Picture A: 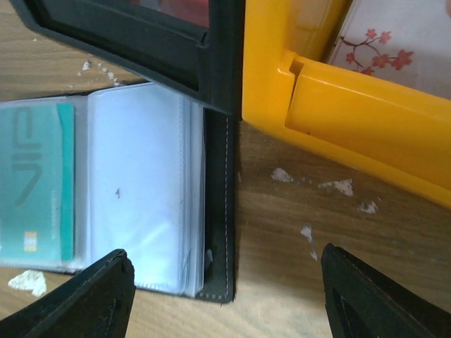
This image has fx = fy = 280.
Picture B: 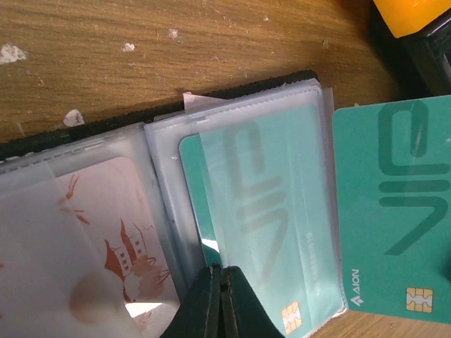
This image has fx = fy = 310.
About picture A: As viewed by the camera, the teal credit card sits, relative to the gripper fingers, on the left.
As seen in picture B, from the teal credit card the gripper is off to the left.
